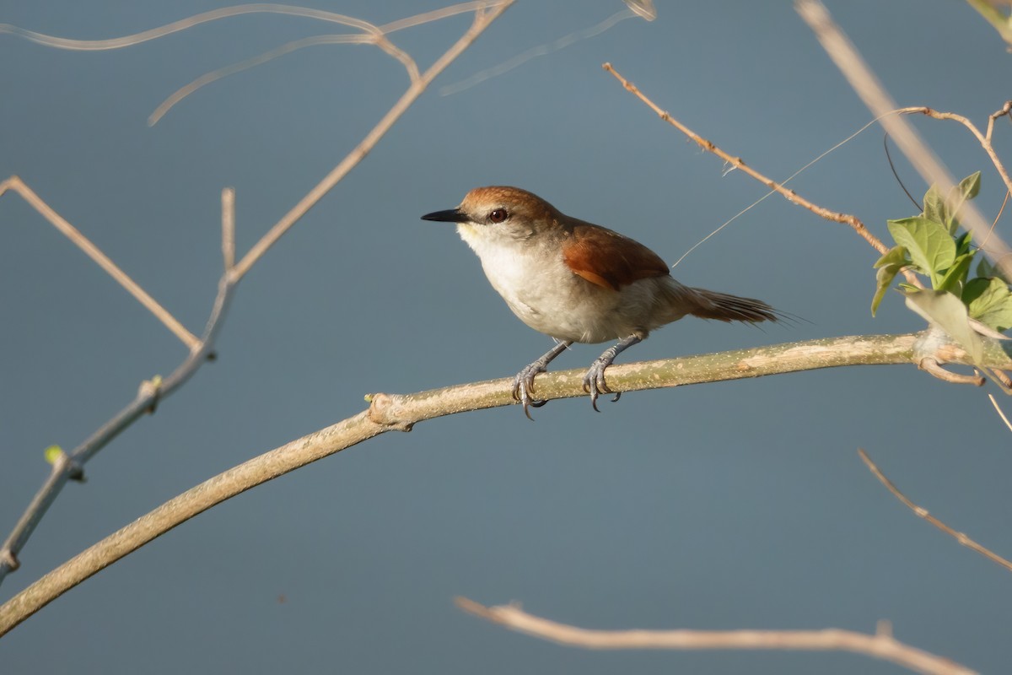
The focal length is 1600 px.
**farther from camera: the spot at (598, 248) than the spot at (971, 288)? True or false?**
true

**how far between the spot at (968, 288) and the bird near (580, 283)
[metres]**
0.223 meters

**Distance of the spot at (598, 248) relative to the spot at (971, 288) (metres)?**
0.224 meters

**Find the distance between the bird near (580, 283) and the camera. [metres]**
0.583 meters

